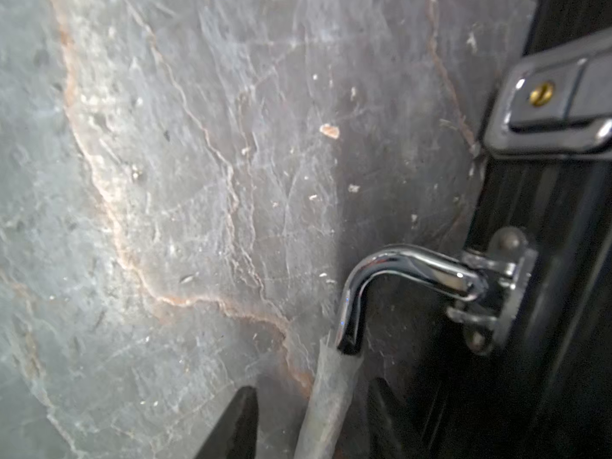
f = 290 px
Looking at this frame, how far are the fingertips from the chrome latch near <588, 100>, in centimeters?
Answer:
10.9
